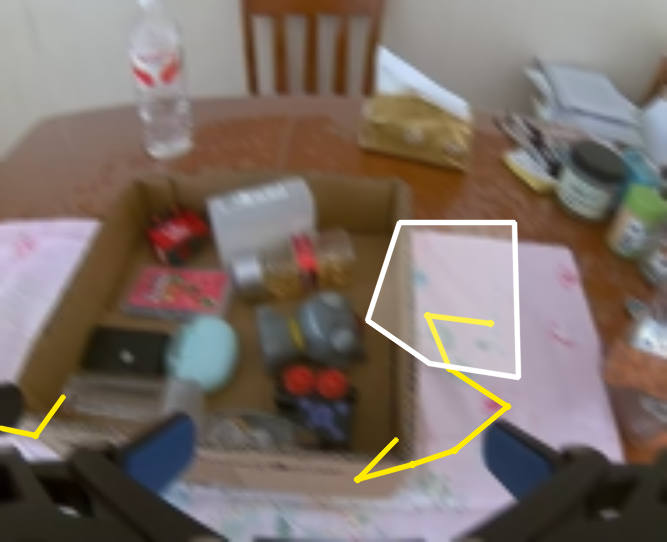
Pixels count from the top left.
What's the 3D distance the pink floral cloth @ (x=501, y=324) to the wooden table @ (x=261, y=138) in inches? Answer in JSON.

{"result_in": 14.9}

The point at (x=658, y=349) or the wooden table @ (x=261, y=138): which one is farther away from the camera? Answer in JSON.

{"result": "wooden table @ (x=261, y=138)"}

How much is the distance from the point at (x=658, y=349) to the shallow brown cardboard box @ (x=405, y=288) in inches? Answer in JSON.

{"result_in": 8.7}

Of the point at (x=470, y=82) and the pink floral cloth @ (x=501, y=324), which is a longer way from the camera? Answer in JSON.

{"result": "point at (x=470, y=82)"}

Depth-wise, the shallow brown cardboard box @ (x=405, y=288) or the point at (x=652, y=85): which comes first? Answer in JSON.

{"result": "shallow brown cardboard box @ (x=405, y=288)"}

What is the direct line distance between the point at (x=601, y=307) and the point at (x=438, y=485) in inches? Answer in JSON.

{"result_in": 9.8}

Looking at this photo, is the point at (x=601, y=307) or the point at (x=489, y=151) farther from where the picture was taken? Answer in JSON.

{"result": "point at (x=489, y=151)"}

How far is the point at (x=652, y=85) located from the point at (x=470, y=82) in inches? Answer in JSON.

{"result_in": 24.0}

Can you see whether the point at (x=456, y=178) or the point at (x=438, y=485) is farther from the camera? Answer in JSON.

{"result": "point at (x=456, y=178)"}

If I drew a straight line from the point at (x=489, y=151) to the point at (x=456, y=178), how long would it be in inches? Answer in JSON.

{"result_in": 3.7}

